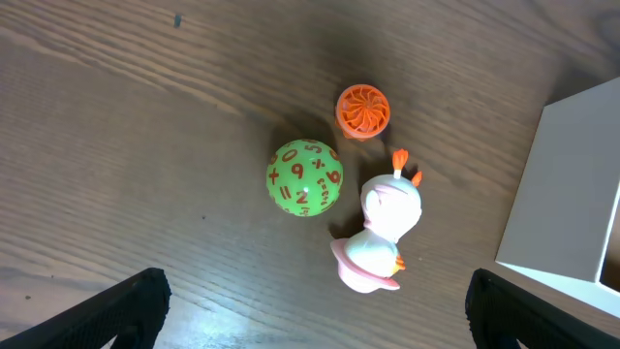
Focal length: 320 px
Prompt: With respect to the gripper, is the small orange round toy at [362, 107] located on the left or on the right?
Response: right

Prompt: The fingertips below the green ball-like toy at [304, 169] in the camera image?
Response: Yes.

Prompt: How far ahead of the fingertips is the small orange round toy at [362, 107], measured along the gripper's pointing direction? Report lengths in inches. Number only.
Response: 8.8

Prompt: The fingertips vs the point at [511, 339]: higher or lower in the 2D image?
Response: Higher.

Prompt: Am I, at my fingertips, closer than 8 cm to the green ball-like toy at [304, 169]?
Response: No.

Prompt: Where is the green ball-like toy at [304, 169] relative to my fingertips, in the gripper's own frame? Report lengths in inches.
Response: left: 0.2; down: 1.2; forward: 5.8

